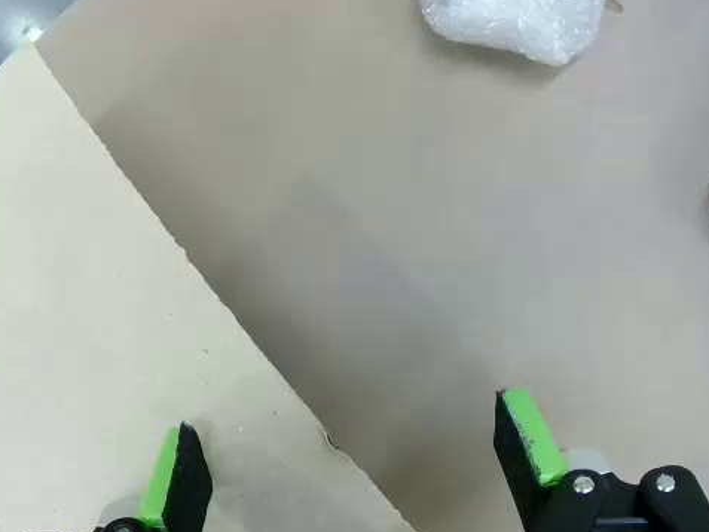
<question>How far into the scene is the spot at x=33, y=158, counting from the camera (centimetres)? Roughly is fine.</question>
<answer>Its depth is about 16 cm.</answer>
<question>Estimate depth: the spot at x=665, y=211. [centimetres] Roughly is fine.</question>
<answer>It's roughly 23 cm from the lens.</answer>
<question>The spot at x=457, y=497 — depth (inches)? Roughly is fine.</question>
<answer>It's roughly 9 in from the lens.</answer>
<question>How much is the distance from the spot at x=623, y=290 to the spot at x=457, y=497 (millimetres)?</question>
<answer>They're about 124 mm apart.</answer>
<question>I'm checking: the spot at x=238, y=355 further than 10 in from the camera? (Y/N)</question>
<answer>N.</answer>
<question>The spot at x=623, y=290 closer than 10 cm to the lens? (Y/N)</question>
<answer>N.</answer>
